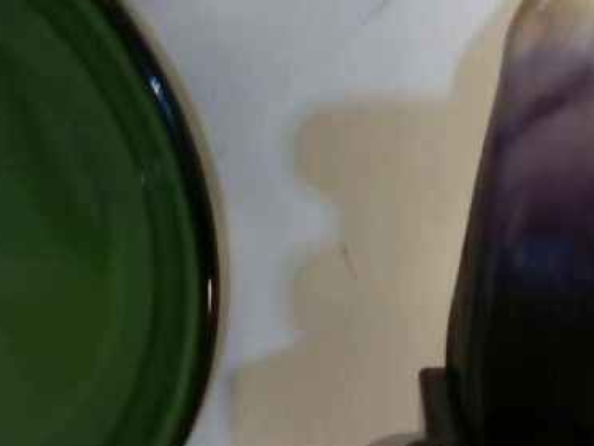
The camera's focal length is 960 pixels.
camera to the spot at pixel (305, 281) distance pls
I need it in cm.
27.3 centimetres

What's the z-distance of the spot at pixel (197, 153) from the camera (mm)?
249 millimetres

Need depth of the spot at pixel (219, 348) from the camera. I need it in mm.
282 millimetres

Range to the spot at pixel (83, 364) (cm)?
28.7 centimetres

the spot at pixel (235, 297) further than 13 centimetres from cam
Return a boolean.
true

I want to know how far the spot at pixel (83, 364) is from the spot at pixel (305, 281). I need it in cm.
7.1 centimetres

